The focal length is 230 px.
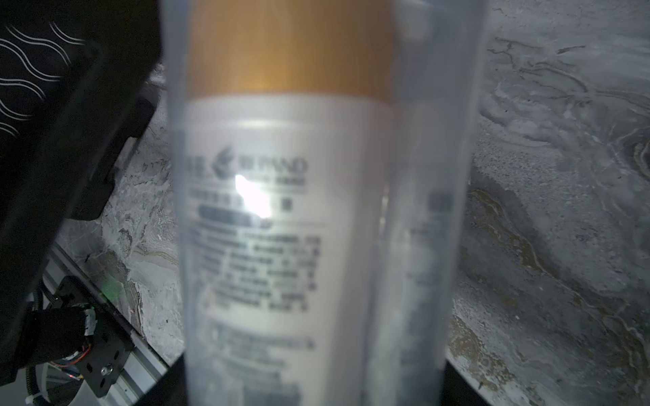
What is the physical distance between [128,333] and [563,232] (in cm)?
52.7

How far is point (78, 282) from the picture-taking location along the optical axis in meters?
0.39

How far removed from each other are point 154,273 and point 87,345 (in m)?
0.12

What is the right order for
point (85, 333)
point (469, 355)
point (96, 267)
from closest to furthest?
point (469, 355)
point (85, 333)
point (96, 267)

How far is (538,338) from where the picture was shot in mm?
189

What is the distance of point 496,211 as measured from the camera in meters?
0.22

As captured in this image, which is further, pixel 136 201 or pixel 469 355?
pixel 136 201

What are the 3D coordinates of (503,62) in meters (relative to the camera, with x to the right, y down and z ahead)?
(0.218, -0.146, 0.261)

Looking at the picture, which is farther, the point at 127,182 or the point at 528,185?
the point at 127,182

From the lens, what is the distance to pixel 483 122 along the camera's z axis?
0.25m

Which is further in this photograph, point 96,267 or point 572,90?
point 96,267

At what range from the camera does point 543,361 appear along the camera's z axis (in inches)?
7.25

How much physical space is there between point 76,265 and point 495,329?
2.051 ft

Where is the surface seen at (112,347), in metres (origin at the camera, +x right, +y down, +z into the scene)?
(-0.279, 0.192, 0.314)

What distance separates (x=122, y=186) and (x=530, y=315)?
597mm

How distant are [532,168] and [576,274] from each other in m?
0.09

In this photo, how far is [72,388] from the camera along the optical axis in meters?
0.31

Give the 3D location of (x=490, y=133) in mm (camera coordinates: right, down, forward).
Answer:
(189, -65, 244)

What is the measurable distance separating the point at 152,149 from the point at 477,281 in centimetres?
52.1

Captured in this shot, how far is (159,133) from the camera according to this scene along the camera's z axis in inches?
16.74

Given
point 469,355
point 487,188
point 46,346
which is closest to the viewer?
point 469,355

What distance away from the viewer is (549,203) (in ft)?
0.69

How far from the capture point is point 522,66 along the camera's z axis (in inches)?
9.96
